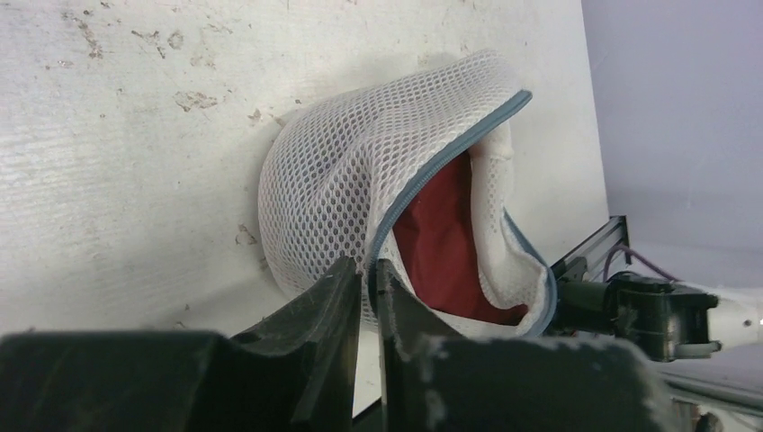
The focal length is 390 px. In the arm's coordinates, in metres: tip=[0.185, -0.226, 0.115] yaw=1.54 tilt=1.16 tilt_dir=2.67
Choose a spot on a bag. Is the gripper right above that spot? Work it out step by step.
Bag: at (388, 179)
Where the gripper would land: (298, 262)
Offset right in the image ≈ 0.005 m
Offset up in the image ≈ 0.032 m
Image right, in the arm's axes = (cos(yaw), sin(yaw)) = (cos(1.54), sin(1.54)) = (0.031, 1.000)
Image up, in the arm's axes = (-sin(yaw), cos(yaw)) = (-1.000, 0.031)
Move = offset right × image right + offset up × image up = 0.005 × (0.031, 1.000) + 0.032 × (-1.000, 0.031) = (-0.032, 0.006) m
New position = tip + move = (0.185, -0.226) + (-0.032, 0.006) = (0.153, -0.220) m
Distance to move = √((-0.032)² + 0.006²) = 0.033 m
Lined up (within 0.02 m)? 0.033 ≥ 0.02, so no
